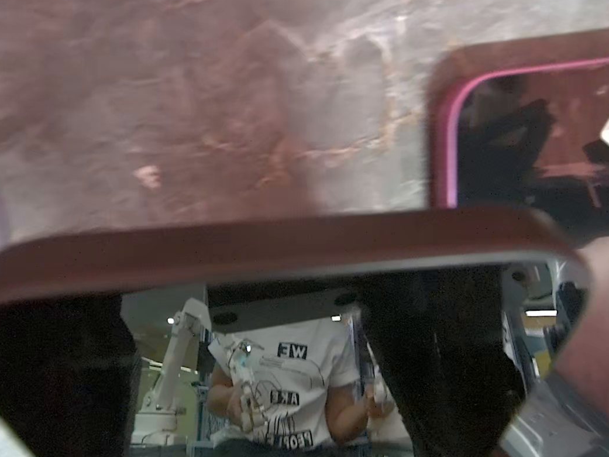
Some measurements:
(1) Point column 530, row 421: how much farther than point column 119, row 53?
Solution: About 48 millimeters further away.
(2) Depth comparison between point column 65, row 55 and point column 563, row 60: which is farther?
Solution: Point column 563, row 60 is farther.
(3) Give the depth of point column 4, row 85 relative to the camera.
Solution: Its depth is about 85 millimeters.
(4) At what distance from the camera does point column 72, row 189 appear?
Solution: 94 millimeters, roughly.
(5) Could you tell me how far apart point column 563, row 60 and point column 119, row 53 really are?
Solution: Around 119 millimeters, point to point.
